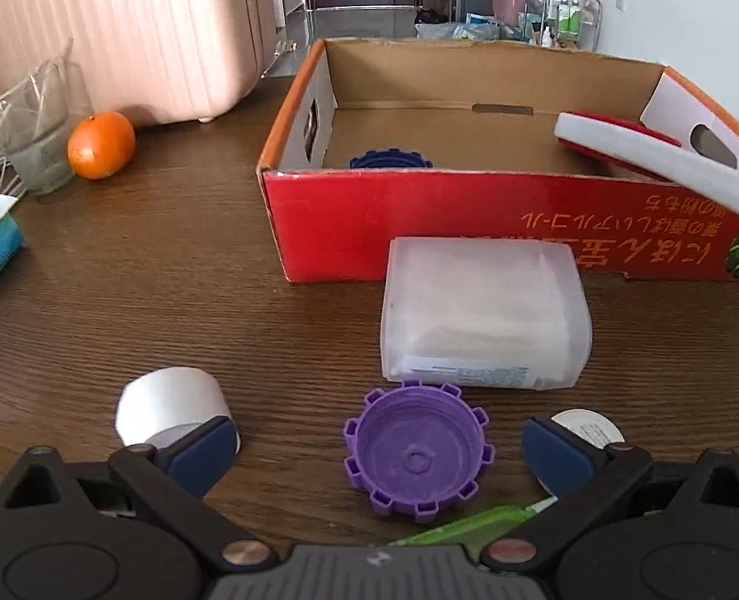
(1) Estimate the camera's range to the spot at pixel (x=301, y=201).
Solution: Roughly 19.6 cm.
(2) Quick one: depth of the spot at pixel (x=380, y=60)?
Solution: Roughly 35.0 cm.
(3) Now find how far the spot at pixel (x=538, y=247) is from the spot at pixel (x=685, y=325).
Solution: Roughly 10.7 cm.
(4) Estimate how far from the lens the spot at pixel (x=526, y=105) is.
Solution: Roughly 37.2 cm.
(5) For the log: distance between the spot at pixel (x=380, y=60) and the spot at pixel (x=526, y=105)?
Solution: Roughly 13.8 cm.
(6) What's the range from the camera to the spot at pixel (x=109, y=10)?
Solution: Roughly 28.5 cm.
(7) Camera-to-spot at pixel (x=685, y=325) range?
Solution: Roughly 20.8 cm.
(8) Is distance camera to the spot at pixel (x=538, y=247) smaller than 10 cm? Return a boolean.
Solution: False
